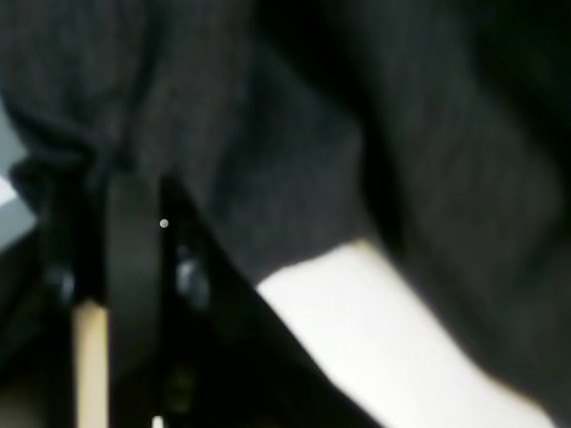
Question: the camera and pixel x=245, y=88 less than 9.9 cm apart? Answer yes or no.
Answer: no

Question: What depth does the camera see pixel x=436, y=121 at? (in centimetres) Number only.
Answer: 14.8

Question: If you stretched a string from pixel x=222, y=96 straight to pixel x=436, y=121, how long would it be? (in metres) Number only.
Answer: 0.045

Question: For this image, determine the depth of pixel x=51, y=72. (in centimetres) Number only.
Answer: 11.1

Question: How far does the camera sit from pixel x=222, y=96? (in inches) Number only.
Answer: 5.1

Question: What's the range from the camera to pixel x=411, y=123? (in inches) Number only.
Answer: 5.7

